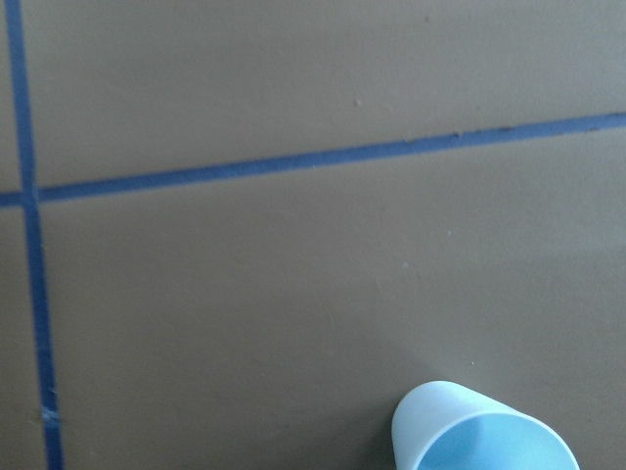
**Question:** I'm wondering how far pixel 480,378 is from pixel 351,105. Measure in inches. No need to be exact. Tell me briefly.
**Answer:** 8 inches

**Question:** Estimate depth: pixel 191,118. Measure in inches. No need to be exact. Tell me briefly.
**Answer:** Depth: 12 inches.

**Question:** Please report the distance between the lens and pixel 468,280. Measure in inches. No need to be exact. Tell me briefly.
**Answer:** About 12 inches from the camera.

